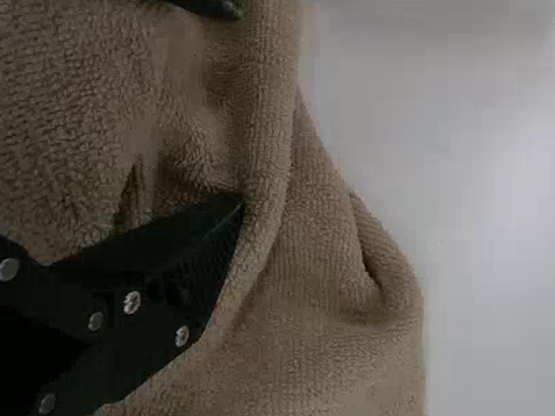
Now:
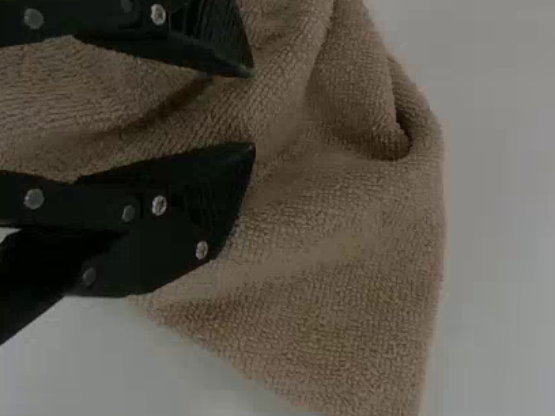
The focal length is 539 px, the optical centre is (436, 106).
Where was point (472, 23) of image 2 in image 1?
[448, 97]
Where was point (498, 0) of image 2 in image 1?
[464, 68]
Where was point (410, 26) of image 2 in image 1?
[398, 114]
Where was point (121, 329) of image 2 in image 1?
out of view
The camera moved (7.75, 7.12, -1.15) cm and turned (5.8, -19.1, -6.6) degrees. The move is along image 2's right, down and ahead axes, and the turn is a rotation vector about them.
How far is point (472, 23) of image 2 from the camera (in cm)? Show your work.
Match in image 1: (448, 97)
Lens distortion: small
With the camera's turn undone = (448, 97) rotated by (-5.8, 19.1, 6.6) degrees = (634, 166)
Disparity in x = 634 − 472 = 162 px
Pixels from centre = 634 − 436 = 198 px
Depth = (focal length × move right − pixels from centre × move ahead) ÷ disparity = (539 × 7.75 − 198 × (-1.15)) ÷ 162 = (4177.25 − (-227.7)) ÷ 162 = 4404.95 ÷ 162 = 27.2 cm
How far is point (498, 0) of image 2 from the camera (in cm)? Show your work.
Match in image 1: (464, 68)
Lens distortion: small
With the camera's turn undone = (464, 68) rotated by (-5.8, 19.1, 6.6) degrees = (655, 137)
Disparity in x = 655 − 498 = 157 px
Pixels from centre = 655 − 436 = 219 px
Depth = (focal length × move right − pixels from centre × move ahead) ÷ disparity = (539 × 7.75 − 219 × (-1.15)) ÷ 157 = (4177.25 − (-251.85)) ÷ 157 = 4429.1 ÷ 157 = 28.2 cm
